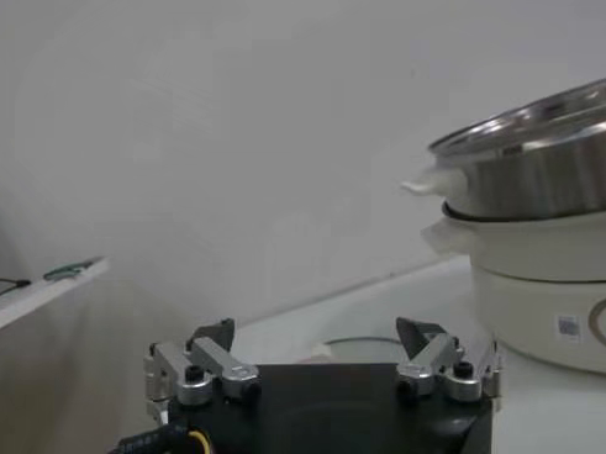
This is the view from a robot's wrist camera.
**Question:** Okay, the spot at (449, 41) versus the steamer at (569, 154): which one's closer to the camera?
**Answer:** the steamer at (569, 154)

**Question:** Please tell me the depth of the spot at (244, 286) as seen from the camera. Round it.
**Answer:** 30 in

**Question:** Has the spot at (122, 316) got more than 20 in of space between it and the camera? Reply YES or NO.
**Answer:** YES

**Question:** Does the spot at (167, 88) or the spot at (64, 395) sit farther from the camera?
**Answer:** the spot at (64, 395)

**Question:** Which one is farther, camera-wise: the spot at (15, 376) or the spot at (378, 330)?
**Answer:** the spot at (15, 376)

**Question:** How far do you reckon the steamer at (569, 154) is from the spot at (378, 330)? Round it.
**Answer:** 14 in

**Question:** Kindly provide the distance between the spot at (122, 316) and the spot at (244, 286). Round it.
**Answer:** 10 in

